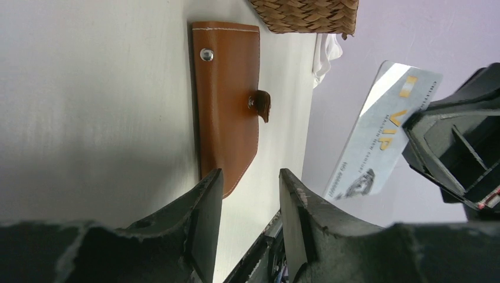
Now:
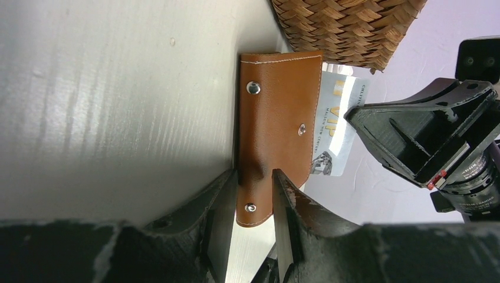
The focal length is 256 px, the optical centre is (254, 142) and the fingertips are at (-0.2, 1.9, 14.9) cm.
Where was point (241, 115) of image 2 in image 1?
[197, 84]
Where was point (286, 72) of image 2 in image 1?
[232, 41]
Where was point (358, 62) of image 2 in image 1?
[327, 27]
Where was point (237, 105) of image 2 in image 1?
[193, 73]
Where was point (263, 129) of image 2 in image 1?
[217, 98]
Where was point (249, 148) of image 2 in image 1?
[207, 115]
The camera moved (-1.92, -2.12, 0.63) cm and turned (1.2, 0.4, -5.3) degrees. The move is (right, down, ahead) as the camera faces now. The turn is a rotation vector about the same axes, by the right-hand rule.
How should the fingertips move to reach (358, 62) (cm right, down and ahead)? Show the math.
Match in image 1: (327, 27)
Lens distortion: small
With the camera's turn undone = (327, 27) rotated by (-1.2, -0.4, 5.3) degrees = (334, 41)
Parallax in x = 334 - 358 = -24 px
Pixels from centre = 334 - 254 = 80 px
Depth = (focal length × move right - pixels from centre × move ahead) / parallax = (256 × (-1.92) - 80 × 0.63) / (-24) = (-491.52 - 50.4) / (-24) = -541.92 / (-24) = 22.6 cm
Right of the camera = (x - centre x) × depth / focal length = (358 - 254) × 22.6 / 256 = 9.2 cm
Down from the camera = (y - centre y) × depth / focal length = (62 - 142) × 22.6 / 256 = -7.1 cm
From the fingertips = (right, down, depth) - fingertips = (9.2, -7.1, 22.6) - (-0.2, 1.9, 14.9) = (9.4, -9.0, 7.7) cm
Between the fingers? no
